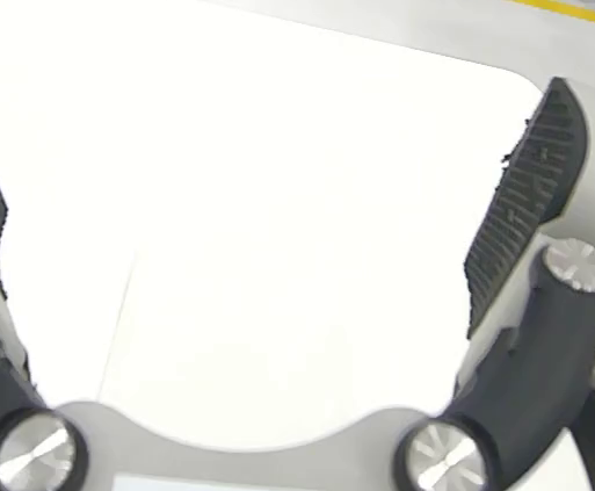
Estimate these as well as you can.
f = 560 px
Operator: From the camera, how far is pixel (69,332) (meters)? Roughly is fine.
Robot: I'd estimate 0.29 m.
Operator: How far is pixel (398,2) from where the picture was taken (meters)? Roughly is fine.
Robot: It's 1.83 m away.
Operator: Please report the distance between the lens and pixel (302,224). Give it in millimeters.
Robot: The depth is 364 mm.
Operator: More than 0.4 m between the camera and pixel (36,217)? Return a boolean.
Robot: False
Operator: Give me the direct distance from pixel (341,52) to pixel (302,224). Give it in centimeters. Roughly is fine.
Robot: Best guess: 19 cm.
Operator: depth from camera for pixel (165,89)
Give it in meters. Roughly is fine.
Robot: Pixel (165,89) sits about 0.39 m away.
